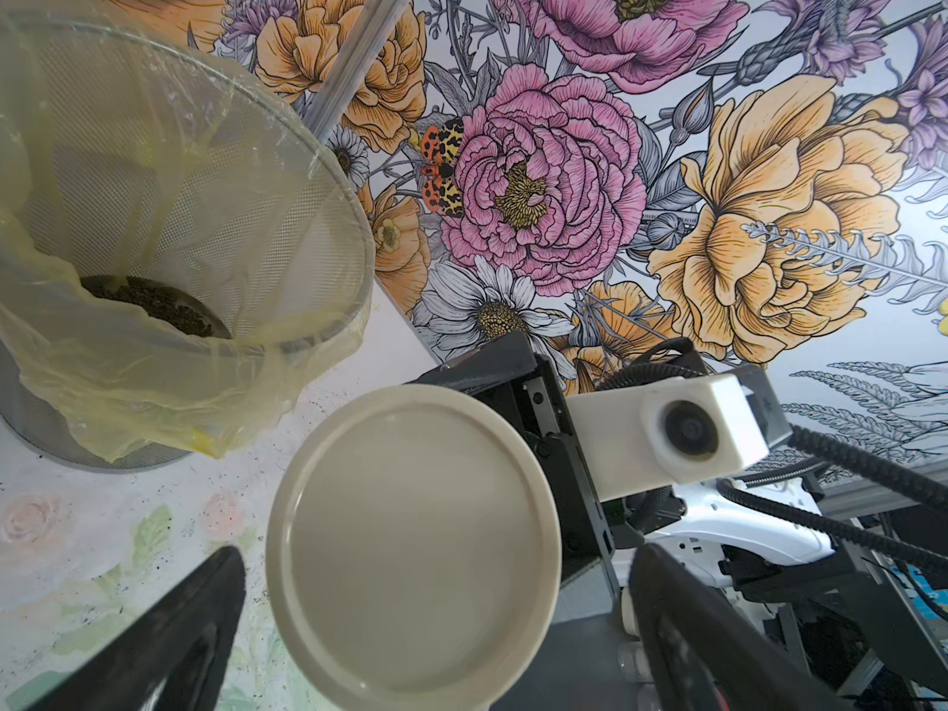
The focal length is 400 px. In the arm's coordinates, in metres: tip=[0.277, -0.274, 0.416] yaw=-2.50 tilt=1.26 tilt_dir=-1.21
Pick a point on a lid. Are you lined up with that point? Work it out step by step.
Lid: pixel (410, 541)
Where the gripper would land if lowered straight down: (401, 581)
Gap right in the image ≈ 0.000 m
Gap up in the image ≈ 0.009 m
Image right, in the arm's axes = (cos(yaw), sin(yaw)) = (cos(-2.50), sin(-2.50)) = (-0.801, -0.598)
Image up, in the arm's axes = (-sin(yaw), cos(yaw)) = (0.598, -0.801)
Move = gap right · image right + gap up · image up = 0.000 · (-0.801, -0.598) + 0.009 · (0.598, -0.801) = (0.005, -0.007) m
Target = tip + move = (0.277, -0.274) + (0.005, -0.007) = (0.282, -0.281) m
Distance to move = √(0.005² + (-0.007)²) = 0.009 m
Lined up (within 0.02 m)? 0.009 < 0.02, so yes
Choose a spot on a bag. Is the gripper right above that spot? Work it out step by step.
Bag: pixel (133, 394)
Where the gripper would land if lowered straight down: (401, 581)
Gap right in the image ≈ -0.076 m
Gap up in the image ≈ 0.088 m
Image right, in the arm's axes = (cos(yaw), sin(yaw)) = (cos(-2.50), sin(-2.50)) = (-0.801, -0.598)
Image up, in the arm's axes = (-sin(yaw), cos(yaw)) = (0.598, -0.801)
Move = gap right · image right + gap up · image up = -0.076 · (-0.801, -0.598) + 0.088 · (0.598, -0.801) = (0.113, -0.025) m
Target = tip + move = (0.277, -0.274) + (0.113, -0.025) = (0.390, -0.299) m
Distance to move = √(0.113² + (-0.025)²) = 0.116 m
Lined up (within 0.02 m)? 0.116 ≥ 0.02, so no
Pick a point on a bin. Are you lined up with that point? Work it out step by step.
Bin: pixel (361, 246)
Where the gripper would land if lowered straight down: (401, 581)
Gap right in the image ≈ 0.022 m, after correcting for the viewing angle (in raw pixels, the point is left of the landing spot)
Gap up in the image ≈ 0.270 m
Image right, in the arm's axes = (cos(yaw), sin(yaw)) = (cos(-2.50), sin(-2.50)) = (-0.801, -0.598)
Image up, in the arm's axes = (-sin(yaw), cos(yaw)) = (0.598, -0.801)
Move = gap right · image right + gap up · image up = 0.022 · (-0.801, -0.598) + 0.270 · (0.598, -0.801) = (0.144, -0.229) m
Target = tip + move = (0.277, -0.274) + (0.144, -0.229) = (0.421, -0.503) m
Distance to move = √(0.144² + (-0.229)²) = 0.271 m
Lined up (within 0.02 m)? 0.271 ≥ 0.02, so no
